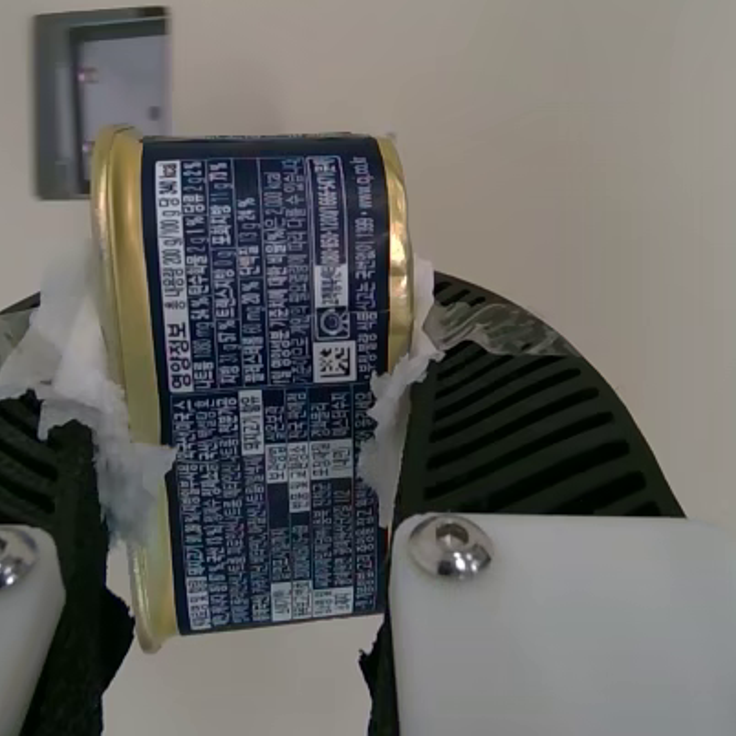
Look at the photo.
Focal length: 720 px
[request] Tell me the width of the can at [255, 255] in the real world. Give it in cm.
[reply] 4 cm
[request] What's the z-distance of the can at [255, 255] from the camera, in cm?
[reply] 11 cm
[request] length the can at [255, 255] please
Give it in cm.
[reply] 8 cm
